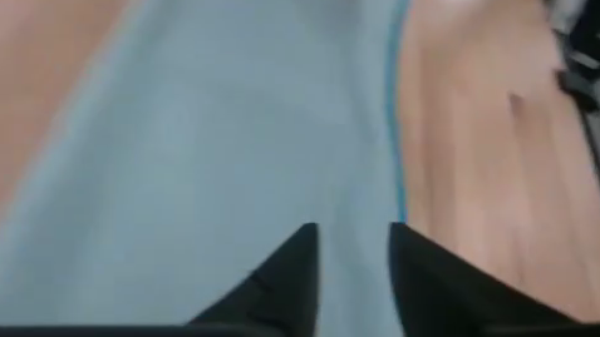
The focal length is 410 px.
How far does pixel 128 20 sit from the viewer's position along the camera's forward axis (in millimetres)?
225

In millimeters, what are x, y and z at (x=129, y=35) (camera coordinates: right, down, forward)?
(-91, -71, 222)

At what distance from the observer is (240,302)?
2.53 inches

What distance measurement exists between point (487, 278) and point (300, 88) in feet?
0.64

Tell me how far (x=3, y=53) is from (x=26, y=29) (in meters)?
0.02

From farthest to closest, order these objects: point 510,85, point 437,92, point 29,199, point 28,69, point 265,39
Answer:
1. point 510,85
2. point 437,92
3. point 265,39
4. point 28,69
5. point 29,199

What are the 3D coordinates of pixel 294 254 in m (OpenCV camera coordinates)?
(-0.001, 0.018, 0.084)

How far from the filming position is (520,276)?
0.825ft

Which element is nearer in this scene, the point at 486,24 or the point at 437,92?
the point at 437,92

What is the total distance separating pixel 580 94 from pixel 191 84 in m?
0.37

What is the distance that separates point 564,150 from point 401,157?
180 millimetres

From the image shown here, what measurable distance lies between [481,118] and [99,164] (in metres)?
0.27

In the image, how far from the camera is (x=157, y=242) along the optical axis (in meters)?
0.18

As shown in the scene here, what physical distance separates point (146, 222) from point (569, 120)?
37.0 centimetres

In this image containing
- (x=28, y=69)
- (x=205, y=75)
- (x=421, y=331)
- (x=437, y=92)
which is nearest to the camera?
(x=421, y=331)

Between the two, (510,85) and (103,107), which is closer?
(103,107)

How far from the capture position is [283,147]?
0.23 metres

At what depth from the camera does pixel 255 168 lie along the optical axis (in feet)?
0.70

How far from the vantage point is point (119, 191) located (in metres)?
0.18

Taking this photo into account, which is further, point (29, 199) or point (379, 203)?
point (379, 203)

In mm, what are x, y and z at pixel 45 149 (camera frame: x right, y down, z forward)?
(-109, -8, 179)

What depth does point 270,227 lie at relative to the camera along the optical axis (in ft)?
0.66

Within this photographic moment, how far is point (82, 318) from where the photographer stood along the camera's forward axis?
156 millimetres
